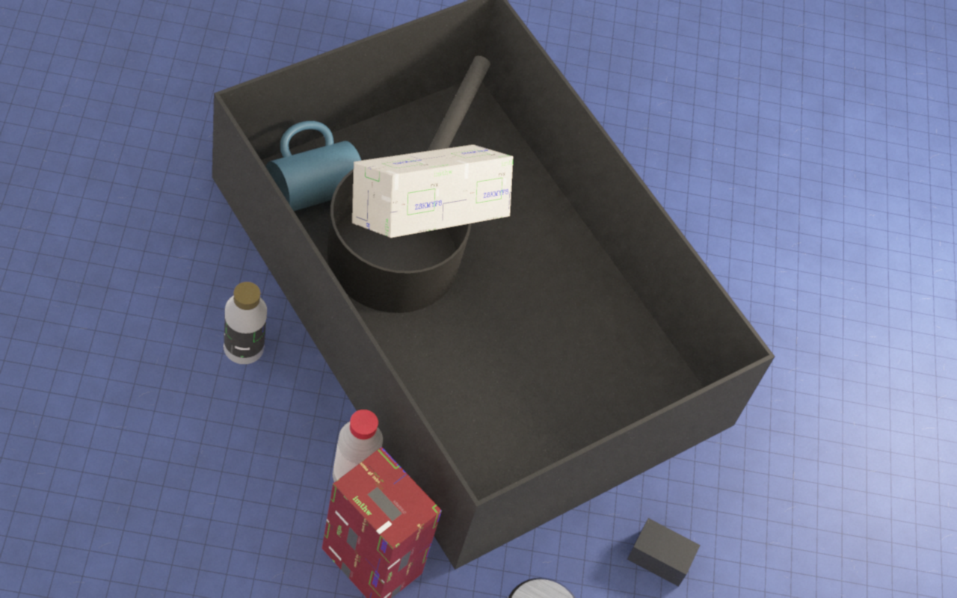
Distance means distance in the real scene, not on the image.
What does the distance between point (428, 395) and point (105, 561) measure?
1.384 ft

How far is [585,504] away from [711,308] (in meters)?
0.272

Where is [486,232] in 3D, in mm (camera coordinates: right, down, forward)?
(10, -84, 2136)

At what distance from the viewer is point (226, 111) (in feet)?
6.459

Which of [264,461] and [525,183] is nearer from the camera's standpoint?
[264,461]

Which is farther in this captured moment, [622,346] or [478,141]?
[478,141]

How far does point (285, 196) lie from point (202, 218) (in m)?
0.115

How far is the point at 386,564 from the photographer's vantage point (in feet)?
5.747

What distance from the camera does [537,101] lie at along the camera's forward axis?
2151 millimetres

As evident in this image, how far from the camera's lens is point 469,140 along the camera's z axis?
7.249 ft

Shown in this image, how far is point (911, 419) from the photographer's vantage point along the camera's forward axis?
208.6cm

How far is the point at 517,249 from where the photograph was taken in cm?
213.0

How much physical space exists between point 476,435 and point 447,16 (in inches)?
20.97

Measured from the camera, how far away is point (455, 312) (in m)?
2.067

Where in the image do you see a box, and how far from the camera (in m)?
(379,526), 1.720 m

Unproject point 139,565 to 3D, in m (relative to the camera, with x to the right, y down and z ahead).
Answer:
(-0.371, 0.292, 1.840)

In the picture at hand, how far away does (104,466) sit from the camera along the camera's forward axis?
1895 mm

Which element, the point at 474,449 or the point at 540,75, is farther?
the point at 540,75
